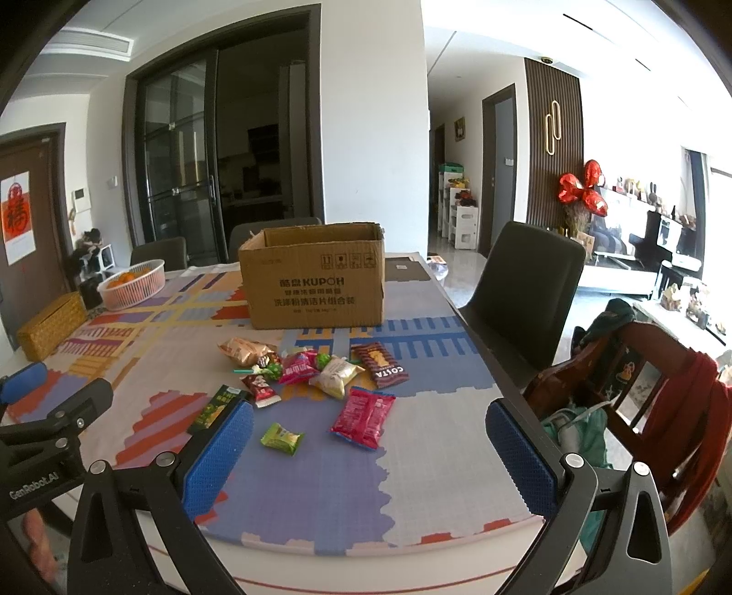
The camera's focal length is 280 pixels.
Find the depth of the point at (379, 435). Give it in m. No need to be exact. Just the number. 0.27
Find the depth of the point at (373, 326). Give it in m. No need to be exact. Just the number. 0.48
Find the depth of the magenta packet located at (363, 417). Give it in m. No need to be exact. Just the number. 0.28
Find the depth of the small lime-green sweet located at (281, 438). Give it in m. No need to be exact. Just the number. 0.26
